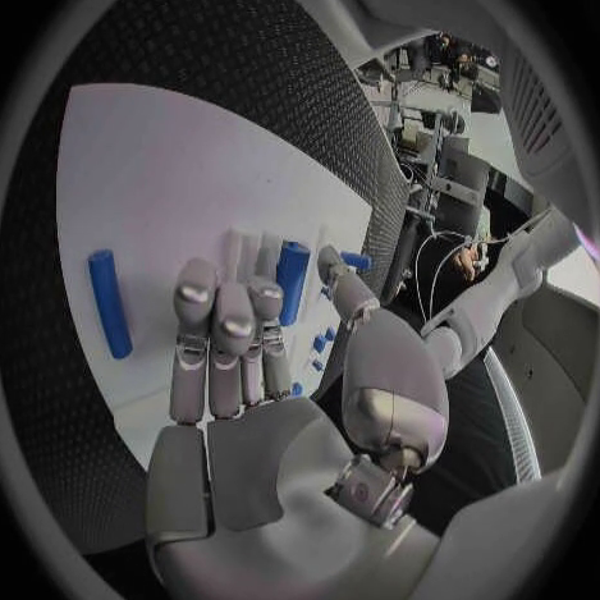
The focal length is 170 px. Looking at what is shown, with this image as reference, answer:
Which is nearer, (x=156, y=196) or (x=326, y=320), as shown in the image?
(x=156, y=196)

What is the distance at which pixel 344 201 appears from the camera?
21.8 cm

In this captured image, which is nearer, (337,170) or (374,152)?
(337,170)

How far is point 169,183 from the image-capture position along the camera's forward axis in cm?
7.3

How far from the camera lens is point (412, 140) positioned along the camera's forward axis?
0.963 m

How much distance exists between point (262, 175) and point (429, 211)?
1.341 metres

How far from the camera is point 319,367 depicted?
0.304m

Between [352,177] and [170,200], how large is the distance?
228 mm

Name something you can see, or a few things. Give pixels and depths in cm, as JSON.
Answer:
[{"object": "short blue cylinder", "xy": [292, 283], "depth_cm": 15.5}]

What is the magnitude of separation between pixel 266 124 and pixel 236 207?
2.33 inches

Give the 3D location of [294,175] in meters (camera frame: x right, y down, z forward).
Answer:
(-0.004, -0.090, 0.141)

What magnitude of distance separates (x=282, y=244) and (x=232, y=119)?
94 millimetres

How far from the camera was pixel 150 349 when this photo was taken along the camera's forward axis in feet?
0.308

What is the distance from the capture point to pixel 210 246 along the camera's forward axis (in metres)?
0.108

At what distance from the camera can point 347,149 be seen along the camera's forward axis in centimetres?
18.7

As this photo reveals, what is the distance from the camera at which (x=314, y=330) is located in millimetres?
280

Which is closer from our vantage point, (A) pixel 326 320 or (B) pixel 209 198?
(B) pixel 209 198

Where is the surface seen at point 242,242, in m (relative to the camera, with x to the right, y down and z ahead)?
(-0.045, -0.036, 0.127)
